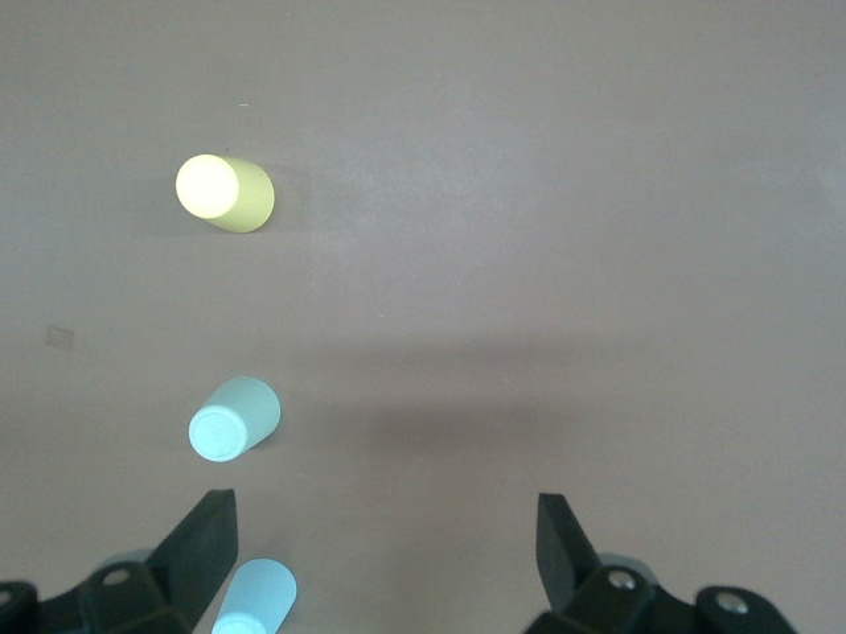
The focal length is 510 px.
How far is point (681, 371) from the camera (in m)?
0.56
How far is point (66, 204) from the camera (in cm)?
54.2
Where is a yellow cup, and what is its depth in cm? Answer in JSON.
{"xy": [225, 190], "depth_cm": 45.4}
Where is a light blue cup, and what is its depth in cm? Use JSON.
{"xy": [242, 412], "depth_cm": 49.7}
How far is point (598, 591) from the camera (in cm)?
10.2
